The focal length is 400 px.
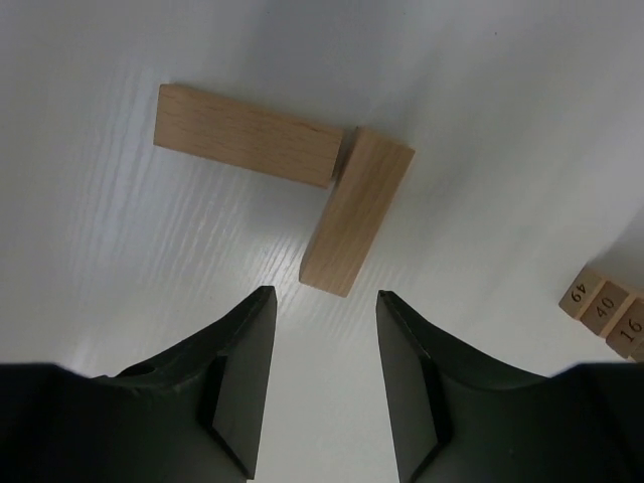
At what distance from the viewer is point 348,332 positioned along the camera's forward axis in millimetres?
210

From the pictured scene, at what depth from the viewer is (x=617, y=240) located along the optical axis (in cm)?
19.5

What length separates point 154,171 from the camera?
17.6 cm

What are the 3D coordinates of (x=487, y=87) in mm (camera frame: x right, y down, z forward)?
(67, -68, 167)

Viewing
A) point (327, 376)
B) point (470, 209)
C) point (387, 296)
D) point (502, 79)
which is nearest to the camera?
point (387, 296)

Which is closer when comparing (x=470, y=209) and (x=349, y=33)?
(x=349, y=33)

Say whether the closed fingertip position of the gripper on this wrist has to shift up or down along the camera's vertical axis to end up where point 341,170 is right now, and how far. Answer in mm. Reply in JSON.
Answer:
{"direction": "up", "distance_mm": 55}

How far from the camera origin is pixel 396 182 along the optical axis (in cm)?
16.9

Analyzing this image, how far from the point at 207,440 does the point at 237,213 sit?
124 mm

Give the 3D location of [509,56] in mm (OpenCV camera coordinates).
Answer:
(75, -79, 163)

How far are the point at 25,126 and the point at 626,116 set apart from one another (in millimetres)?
261

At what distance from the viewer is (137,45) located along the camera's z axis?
158mm

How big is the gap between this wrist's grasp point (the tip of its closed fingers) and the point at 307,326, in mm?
64

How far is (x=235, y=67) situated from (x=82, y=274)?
125 millimetres

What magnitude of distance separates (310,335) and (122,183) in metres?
0.117

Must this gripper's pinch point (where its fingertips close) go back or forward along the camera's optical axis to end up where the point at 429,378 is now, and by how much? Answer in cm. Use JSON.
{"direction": "back", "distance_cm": 7.2}

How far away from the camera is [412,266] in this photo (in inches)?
7.75

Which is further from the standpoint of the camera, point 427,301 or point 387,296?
point 427,301

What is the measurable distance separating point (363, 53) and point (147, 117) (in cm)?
9.5

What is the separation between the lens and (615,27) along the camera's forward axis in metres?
0.160

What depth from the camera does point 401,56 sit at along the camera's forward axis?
16.2cm

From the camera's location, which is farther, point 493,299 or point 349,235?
point 493,299

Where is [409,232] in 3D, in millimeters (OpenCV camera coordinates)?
(38, -6, 190)

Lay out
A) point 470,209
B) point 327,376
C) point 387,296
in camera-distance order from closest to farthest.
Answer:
point 387,296, point 470,209, point 327,376

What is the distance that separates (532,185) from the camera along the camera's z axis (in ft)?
0.601

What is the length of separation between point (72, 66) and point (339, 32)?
11.0 centimetres

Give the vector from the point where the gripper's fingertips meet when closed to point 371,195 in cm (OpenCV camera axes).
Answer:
(2.1, -4.3, 2.2)
